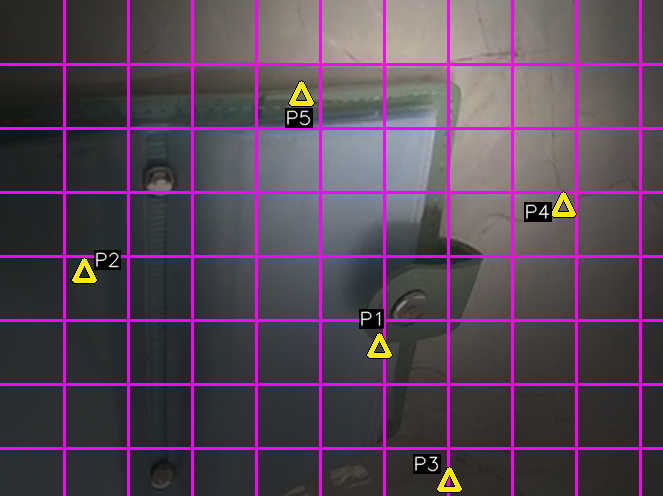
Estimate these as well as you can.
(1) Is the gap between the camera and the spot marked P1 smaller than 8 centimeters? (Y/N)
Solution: N.
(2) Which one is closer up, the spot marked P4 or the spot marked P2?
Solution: The spot marked P2.
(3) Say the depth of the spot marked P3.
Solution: 25.0 centimeters.
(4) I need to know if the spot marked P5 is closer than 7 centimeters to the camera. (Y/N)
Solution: N.
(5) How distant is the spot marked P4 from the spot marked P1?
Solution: 8.7 centimeters.
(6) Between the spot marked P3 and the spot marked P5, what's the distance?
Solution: 16.2 centimeters.
